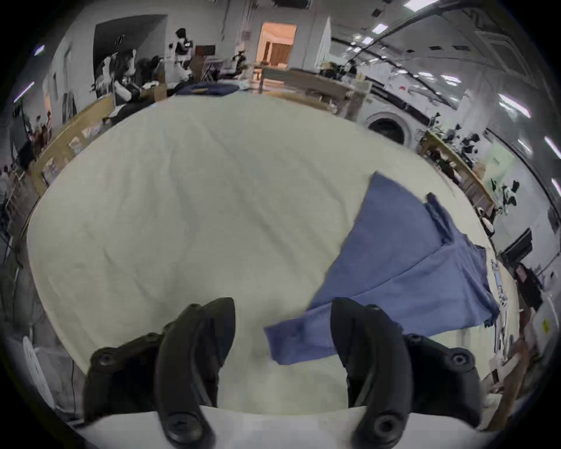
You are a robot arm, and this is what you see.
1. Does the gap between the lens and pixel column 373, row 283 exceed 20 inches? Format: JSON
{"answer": false}
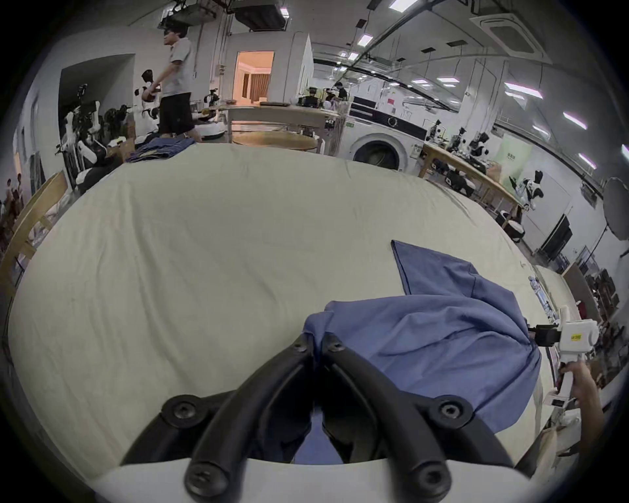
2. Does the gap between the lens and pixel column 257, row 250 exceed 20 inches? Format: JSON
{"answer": false}
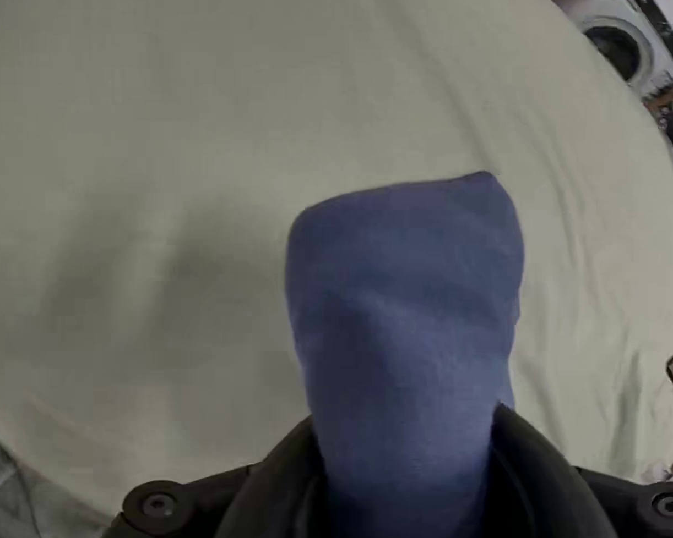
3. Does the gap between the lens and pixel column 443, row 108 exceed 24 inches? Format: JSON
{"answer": false}
